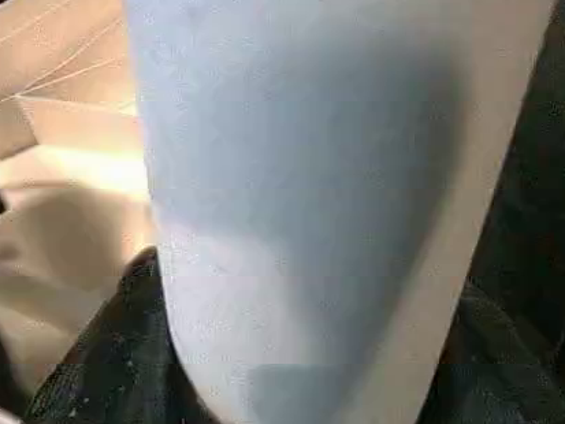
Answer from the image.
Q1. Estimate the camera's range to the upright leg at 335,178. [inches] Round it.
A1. 2 in

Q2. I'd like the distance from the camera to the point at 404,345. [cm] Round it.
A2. 7 cm

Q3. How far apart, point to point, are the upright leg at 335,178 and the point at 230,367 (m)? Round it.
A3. 0.03 m

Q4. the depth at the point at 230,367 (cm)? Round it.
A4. 7 cm

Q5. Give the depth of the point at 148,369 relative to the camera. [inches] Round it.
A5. 3 in

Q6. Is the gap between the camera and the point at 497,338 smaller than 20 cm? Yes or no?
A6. Yes

